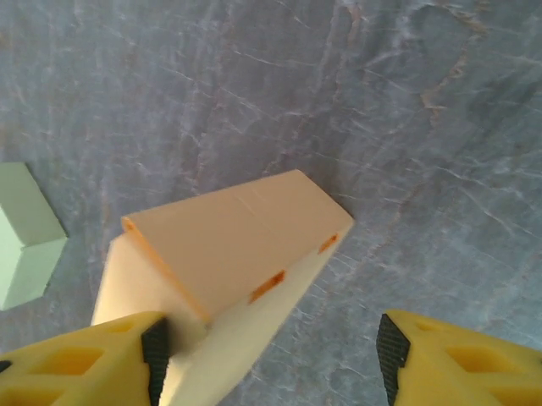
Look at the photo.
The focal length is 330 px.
To line the gripper up with the pale green box at (32,236), it needs to move 9.2 inches left.
Measured along the approach axis, the fingertips are short of the pale green box at (32,236) by 7.9 inches.
